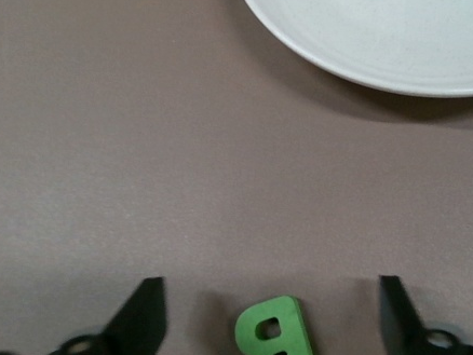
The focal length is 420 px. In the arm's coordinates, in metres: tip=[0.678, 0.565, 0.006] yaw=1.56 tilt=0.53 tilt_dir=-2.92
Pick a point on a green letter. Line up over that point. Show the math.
Green letter: at (271, 337)
Where the gripper would land: (273, 288)
Gap right in the image ≈ 0.000 m
Gap up in the image ≈ -0.017 m
Image right, in the arm's axes = (cos(yaw), sin(yaw)) = (cos(1.56), sin(1.56)) = (0.011, 1.000)
Image up, in the arm's axes = (-sin(yaw), cos(yaw)) = (-1.000, 0.011)
Move = gap right × image right + gap up × image up = 0.000 × (0.011, 1.000) + (-0.017) × (-1.000, 0.011) = (0.017, 0.000) m
Target = tip + move = (0.678, 0.565) + (0.017, 0.000) = (0.695, 0.565) m
Distance to move = √(0.017² + 0.000²) = 0.017 m
Lined up already (within 0.02 m)? 0.017 < 0.02, so yes
